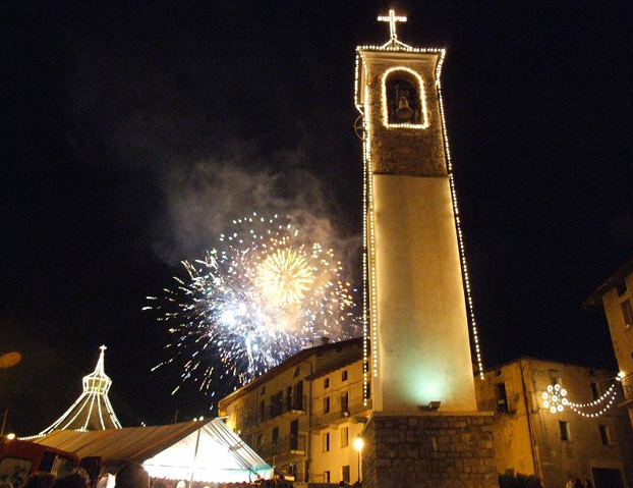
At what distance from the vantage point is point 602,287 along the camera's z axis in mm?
20922

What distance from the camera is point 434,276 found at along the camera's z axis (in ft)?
40.5

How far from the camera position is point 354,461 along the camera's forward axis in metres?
24.2

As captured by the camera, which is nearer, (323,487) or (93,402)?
(323,487)

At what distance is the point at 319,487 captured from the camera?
14.3m

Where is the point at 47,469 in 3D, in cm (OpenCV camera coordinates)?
(-438, 366, 859)

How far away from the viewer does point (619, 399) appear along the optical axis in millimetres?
23328

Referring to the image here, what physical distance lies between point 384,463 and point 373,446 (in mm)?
401

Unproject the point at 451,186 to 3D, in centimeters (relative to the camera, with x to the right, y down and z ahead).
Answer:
(350, -148, 1368)

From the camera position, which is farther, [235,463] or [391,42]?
[391,42]

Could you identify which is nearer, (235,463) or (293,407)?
(235,463)

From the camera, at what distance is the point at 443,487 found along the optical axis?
10.2 meters

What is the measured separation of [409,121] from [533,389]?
43.9ft

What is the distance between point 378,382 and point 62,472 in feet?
20.7

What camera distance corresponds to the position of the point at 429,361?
11.5m

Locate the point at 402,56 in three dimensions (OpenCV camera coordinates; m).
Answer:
(2.53, -5.52, 15.53)

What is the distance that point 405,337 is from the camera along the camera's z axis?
1172 centimetres

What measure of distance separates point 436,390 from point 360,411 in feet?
45.8

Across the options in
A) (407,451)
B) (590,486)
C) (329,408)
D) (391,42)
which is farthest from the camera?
(329,408)

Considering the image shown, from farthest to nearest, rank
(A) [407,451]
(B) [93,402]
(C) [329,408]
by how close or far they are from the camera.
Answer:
1. (C) [329,408]
2. (B) [93,402]
3. (A) [407,451]

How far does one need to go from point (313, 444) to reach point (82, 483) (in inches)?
1023

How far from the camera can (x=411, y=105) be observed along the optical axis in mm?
14906

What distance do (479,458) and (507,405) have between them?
1336 centimetres
